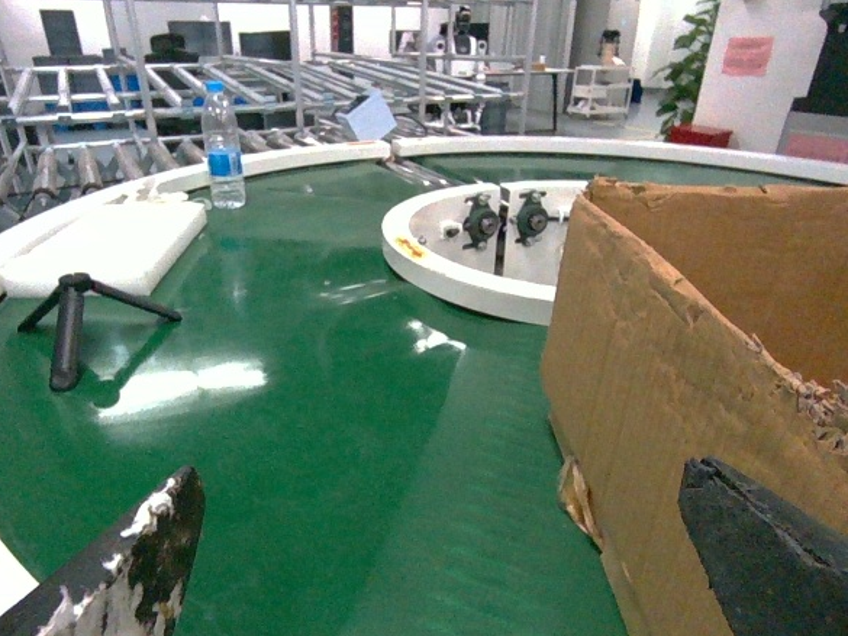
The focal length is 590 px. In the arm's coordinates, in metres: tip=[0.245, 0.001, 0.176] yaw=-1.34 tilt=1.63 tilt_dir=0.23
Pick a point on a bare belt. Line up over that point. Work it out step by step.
Bare belt: at (325, 454)
Going straight down, the gripper lands: below the image
Offset right in the image ≈ -0.064 m
Offset up in the image ≈ 0.297 m
Image right, in the arm's axes = (cos(yaw), sin(yaw)) = (cos(-1.34), sin(-1.34)) = (0.229, -0.973)
Image up, in the arm's axes = (-sin(yaw), cos(yaw)) = (0.973, 0.229)
Move = offset right * image right + offset up * image up = -0.064 * (0.229, -0.973) + 0.297 * (0.973, 0.229) = (0.274, 0.130) m
Target = tip + move = (0.245, 0.001) + (0.274, 0.130) = (0.519, 0.131) m
Length of the move = sqrt(0.274^2 + 0.130^2) = 0.303 m
Lined up before the move (within 0.02 m)? 0.303 >= 0.02, so no
